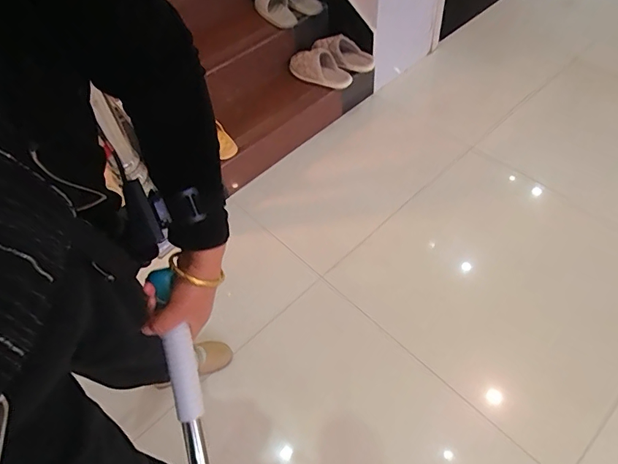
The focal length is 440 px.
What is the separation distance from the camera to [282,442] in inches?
44.39

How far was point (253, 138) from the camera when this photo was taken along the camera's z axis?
170.4cm

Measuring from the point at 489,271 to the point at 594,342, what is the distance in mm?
369

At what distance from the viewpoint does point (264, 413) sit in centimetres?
117.2

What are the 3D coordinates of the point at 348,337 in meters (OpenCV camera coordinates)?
(0.120, 0.320, 1.318)

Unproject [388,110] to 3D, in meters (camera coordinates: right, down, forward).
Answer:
(0.349, -0.529, 1.915)

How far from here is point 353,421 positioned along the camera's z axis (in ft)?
3.83

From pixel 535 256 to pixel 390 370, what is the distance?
68.6 cm

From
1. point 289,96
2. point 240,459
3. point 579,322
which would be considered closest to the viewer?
point 240,459

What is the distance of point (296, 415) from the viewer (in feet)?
3.86

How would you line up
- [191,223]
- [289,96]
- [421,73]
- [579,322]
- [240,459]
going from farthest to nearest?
[421,73] > [289,96] > [579,322] > [240,459] > [191,223]

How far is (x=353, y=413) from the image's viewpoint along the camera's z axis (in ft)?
3.89

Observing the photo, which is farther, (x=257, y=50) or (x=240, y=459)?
(x=257, y=50)

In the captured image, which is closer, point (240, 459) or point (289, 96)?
point (240, 459)

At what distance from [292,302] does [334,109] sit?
90.7 cm

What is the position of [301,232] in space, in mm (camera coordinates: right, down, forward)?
(-28, 0, 1581)

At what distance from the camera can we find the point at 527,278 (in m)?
1.46

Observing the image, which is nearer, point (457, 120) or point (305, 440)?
point (305, 440)

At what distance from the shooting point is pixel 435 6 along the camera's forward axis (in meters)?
2.02

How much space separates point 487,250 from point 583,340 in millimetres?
427

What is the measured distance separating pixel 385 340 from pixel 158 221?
0.98 m

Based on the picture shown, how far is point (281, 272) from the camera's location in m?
1.45

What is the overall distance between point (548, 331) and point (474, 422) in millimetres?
404
